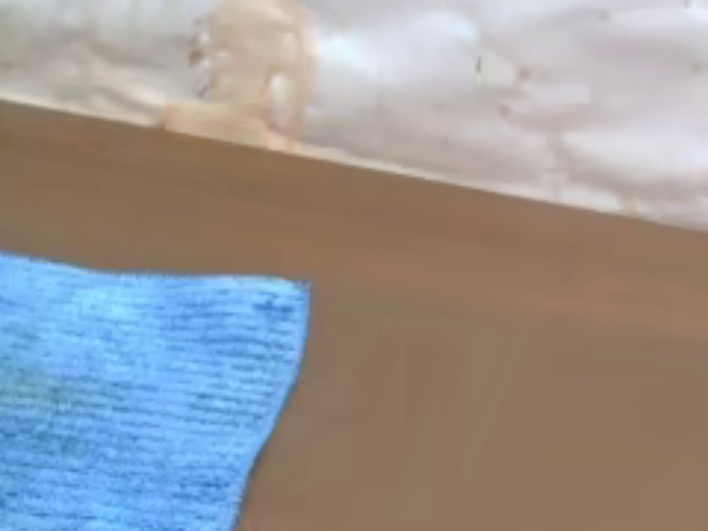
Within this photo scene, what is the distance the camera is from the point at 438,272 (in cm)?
51.3

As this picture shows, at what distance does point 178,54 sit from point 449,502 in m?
0.36

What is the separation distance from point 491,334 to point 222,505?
0.570ft

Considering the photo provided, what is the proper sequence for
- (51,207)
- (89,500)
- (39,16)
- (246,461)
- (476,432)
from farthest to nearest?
(39,16), (51,207), (476,432), (246,461), (89,500)

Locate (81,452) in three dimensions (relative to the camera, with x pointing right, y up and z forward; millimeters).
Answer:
(-95, -67, 360)

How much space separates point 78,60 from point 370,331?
28.7 cm

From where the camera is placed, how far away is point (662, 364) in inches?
18.14

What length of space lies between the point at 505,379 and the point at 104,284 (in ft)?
0.61

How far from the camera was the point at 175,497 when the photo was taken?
344 millimetres

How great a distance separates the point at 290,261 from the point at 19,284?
0.416 ft

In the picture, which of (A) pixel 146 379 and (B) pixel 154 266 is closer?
(A) pixel 146 379

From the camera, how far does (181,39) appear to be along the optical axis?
60.9 cm

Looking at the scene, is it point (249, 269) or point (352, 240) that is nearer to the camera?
point (249, 269)

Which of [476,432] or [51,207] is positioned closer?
[476,432]

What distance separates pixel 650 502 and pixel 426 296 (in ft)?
0.54

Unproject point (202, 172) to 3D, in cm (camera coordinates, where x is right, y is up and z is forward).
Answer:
(-8.5, 5.3, 58.3)

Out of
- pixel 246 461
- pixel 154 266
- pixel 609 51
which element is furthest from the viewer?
pixel 609 51

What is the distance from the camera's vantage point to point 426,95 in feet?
1.98

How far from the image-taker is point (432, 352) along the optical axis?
17.55 inches

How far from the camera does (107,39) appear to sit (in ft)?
2.02

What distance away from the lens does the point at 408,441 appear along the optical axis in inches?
15.30

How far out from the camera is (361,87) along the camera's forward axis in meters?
0.60

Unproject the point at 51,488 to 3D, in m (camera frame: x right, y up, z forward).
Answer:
(-0.100, -0.076, 0.343)
